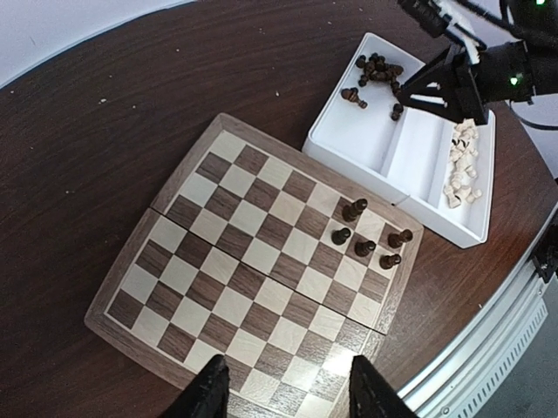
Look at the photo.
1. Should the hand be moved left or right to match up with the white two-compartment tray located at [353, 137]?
From what I can see, right.
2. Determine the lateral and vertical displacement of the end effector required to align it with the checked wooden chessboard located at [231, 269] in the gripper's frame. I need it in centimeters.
It's 5.7 centimeters left and 7.6 centimeters down.
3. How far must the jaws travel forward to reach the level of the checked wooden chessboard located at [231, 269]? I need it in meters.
Something like 0.172 meters.
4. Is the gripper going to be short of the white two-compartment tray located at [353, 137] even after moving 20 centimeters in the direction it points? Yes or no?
yes
